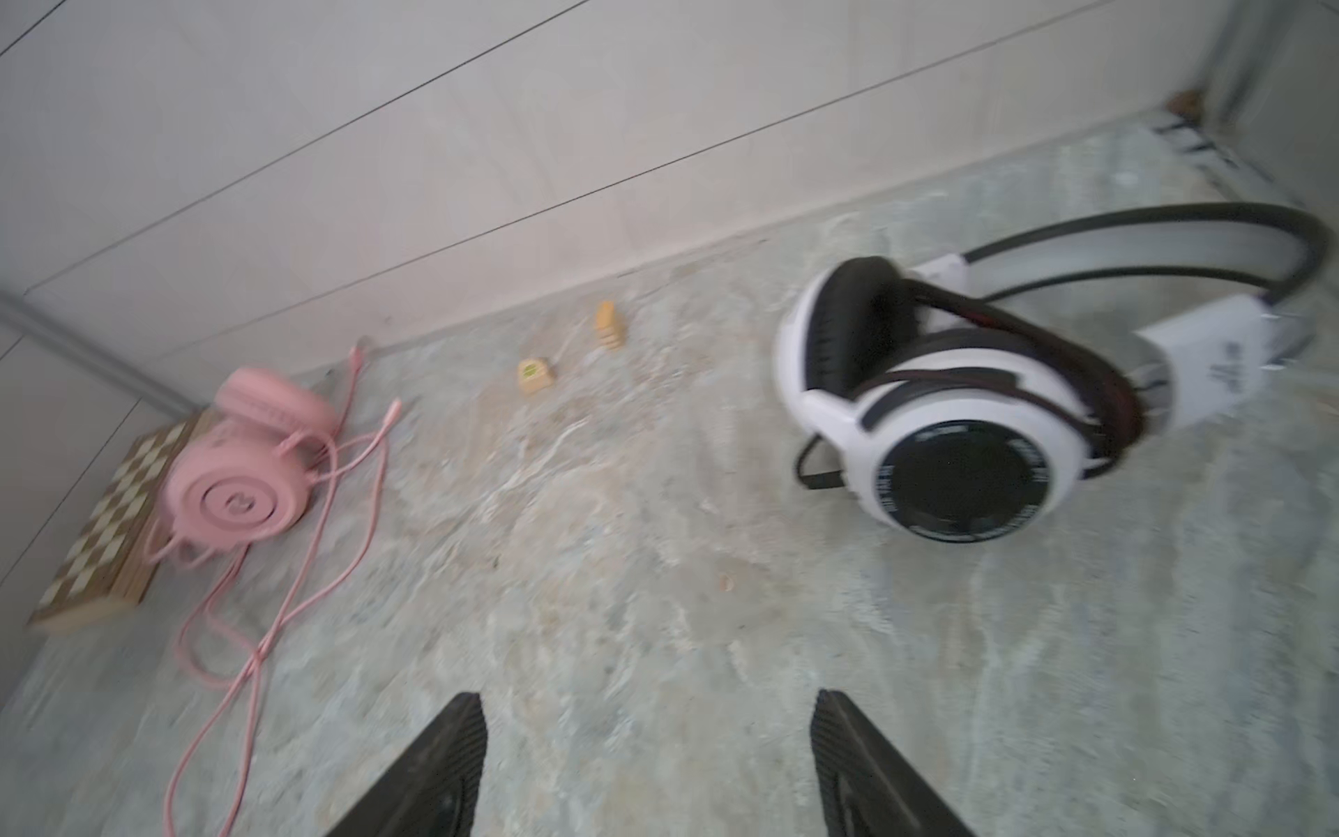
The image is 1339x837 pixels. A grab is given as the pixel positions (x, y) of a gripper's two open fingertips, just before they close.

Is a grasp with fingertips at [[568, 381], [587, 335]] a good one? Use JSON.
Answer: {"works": false, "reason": "misses"}

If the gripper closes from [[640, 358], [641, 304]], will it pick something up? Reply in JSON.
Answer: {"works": false, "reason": "misses"}

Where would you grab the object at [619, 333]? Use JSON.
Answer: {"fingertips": [[608, 356], [627, 311]]}

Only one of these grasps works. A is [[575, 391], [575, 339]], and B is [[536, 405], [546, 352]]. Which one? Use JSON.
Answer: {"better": "B", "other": "misses"}

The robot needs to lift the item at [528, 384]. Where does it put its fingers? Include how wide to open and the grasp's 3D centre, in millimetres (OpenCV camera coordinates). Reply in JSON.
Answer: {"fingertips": [[515, 384], [566, 371]], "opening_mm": 56, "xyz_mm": [-100, -64, 446]}

